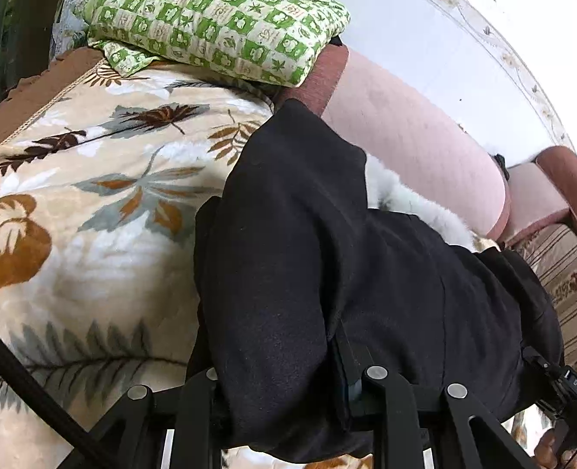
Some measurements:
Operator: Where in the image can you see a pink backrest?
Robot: (407, 138)
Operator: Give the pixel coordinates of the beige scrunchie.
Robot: This photo doesn't show any beige scrunchie.
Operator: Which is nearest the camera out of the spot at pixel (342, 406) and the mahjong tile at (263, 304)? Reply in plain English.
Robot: I can't find the mahjong tile in this picture.
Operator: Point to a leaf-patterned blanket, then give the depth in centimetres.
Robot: (83, 224), 19.7cm
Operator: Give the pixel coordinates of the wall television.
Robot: The camera can't see the wall television from here.
